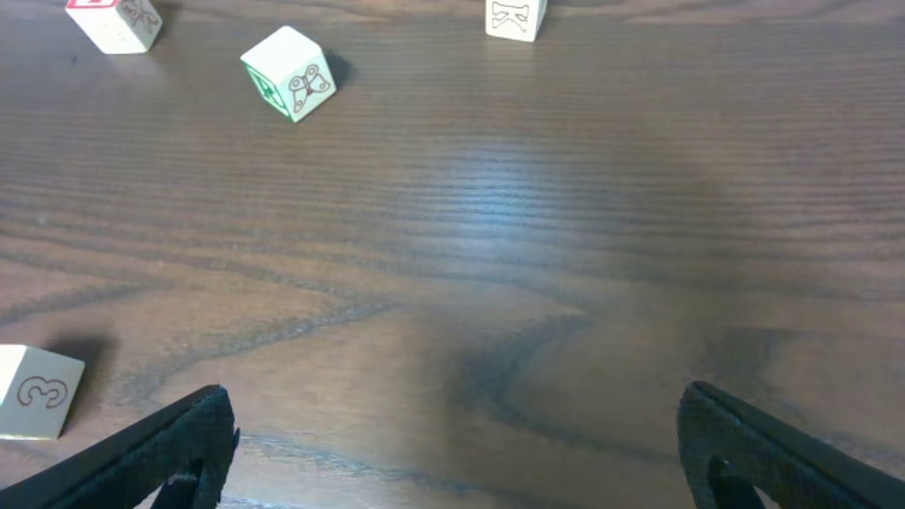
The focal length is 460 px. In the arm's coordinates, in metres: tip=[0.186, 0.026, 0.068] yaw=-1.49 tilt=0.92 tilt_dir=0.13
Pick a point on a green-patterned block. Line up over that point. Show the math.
Green-patterned block: at (290, 74)
Going straight down, the gripper lands at: (464, 453)
Offset right in the image ≈ -0.080 m
Offset up in the image ≈ 0.166 m
Image right, in the arm's axes = (cos(yaw), sin(yaw)) = (cos(-1.49), sin(-1.49)) = (0.081, -0.997)
Image up, in the arm's axes = (-sin(yaw), cos(yaw)) = (0.997, 0.081)
Move = offset right × image right + offset up × image up = -0.080 × (0.081, -0.997) + 0.166 × (0.997, 0.081) = (0.159, 0.093) m
New position = tip + move = (0.186, 0.026) + (0.159, 0.093) = (0.345, 0.119) m
Distance to move = √(0.159² + 0.093²) = 0.184 m
Lined up before the move (within 0.02 m)? 0.184 ≥ 0.02, so no
